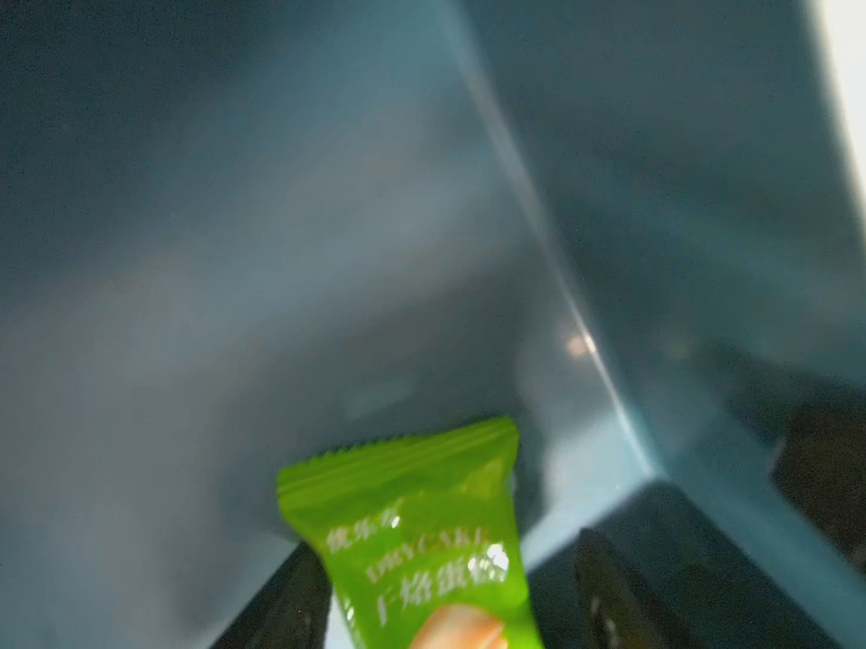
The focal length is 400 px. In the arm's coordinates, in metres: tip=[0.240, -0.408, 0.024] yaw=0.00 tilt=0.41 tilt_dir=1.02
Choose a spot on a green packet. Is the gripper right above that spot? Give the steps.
Green packet: at (402, 507)
Spot straight below the gripper: (415, 525)
Error right in the picture ≈ -0.005 m
Error up in the picture ≈ 0.011 m
Picture right, in the arm's axes = (cos(yaw), sin(yaw)) = (cos(0.00), sin(0.00)) = (1.000, 0.000)
Picture up, in the arm's axes = (-sin(yaw), cos(yaw)) = (0.000, 1.000)
Move = error right × picture right + error up × picture up = -0.005 × (1.000, 0.000) + 0.011 × (0.000, 1.000) = (-0.005, 0.011) m
Target = tip + move = (0.240, -0.408) + (-0.005, 0.011) = (0.235, -0.397) m
Length of the move = √((-0.005)² + 0.011²) = 0.012 m
Lined up (within 0.02 m)? 0.012 < 0.02, so yes
